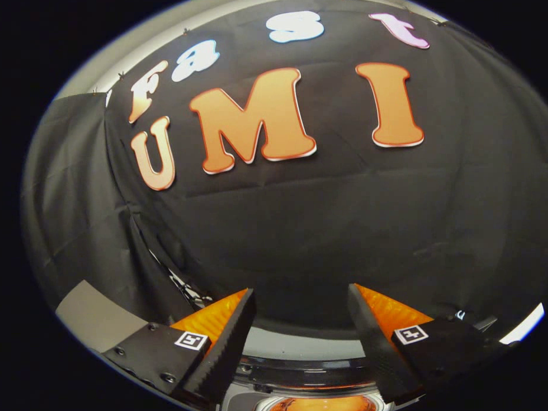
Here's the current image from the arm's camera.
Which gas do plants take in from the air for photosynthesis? Carbon dioxide
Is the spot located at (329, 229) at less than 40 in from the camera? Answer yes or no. yes
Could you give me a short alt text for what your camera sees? Fisheye view of cut-out letters on dark cloth above an open gripper
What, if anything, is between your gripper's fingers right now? Nothing, they're open and empty
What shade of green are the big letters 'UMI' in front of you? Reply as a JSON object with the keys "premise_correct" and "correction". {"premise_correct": false, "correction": "The letters 'UMI' are orange-brown, not green."}
